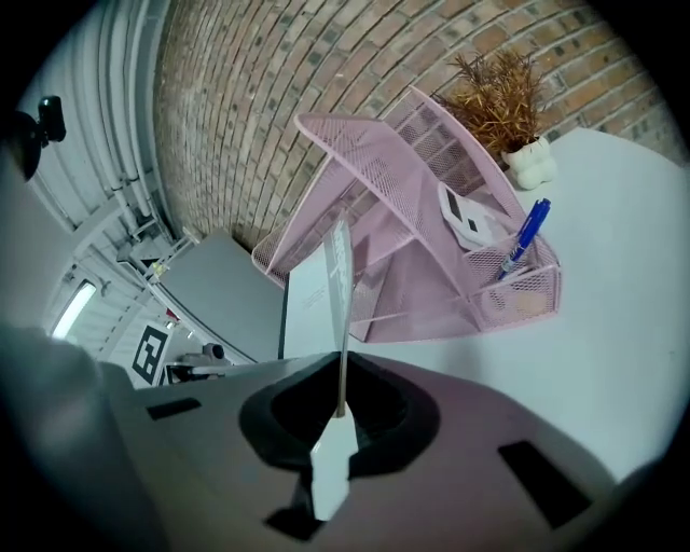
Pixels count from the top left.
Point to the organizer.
<399, 215>
